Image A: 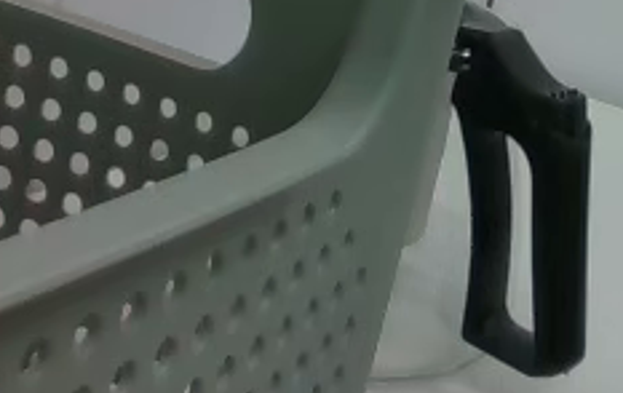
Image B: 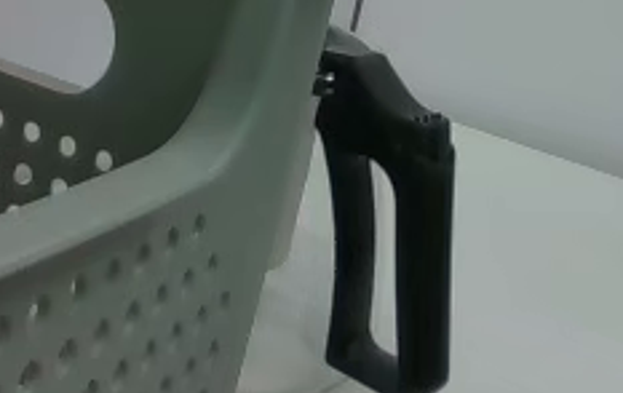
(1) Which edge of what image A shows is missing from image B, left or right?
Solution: Left
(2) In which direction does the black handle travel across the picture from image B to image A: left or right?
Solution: Right
